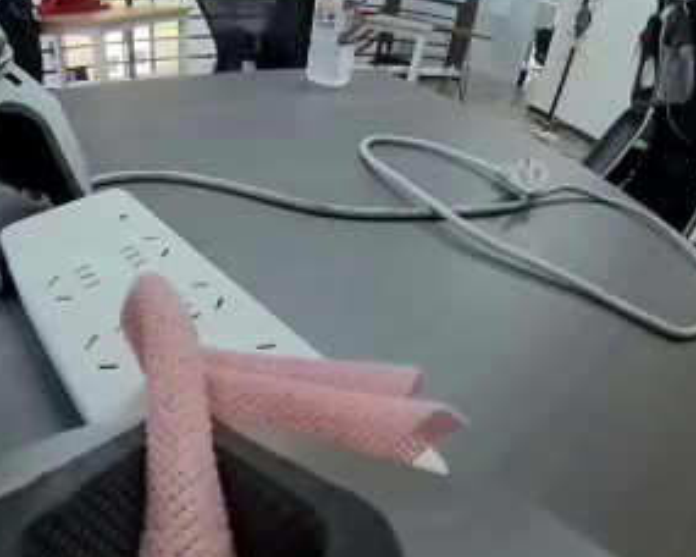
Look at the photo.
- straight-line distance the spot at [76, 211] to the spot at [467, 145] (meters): 0.47
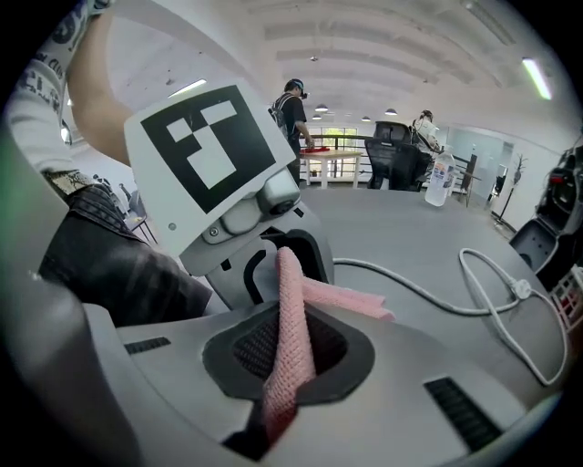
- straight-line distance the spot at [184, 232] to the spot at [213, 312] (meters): 0.15
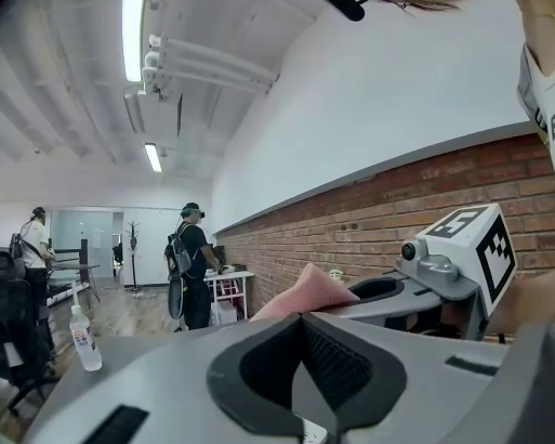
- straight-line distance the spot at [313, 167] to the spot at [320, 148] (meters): 0.12
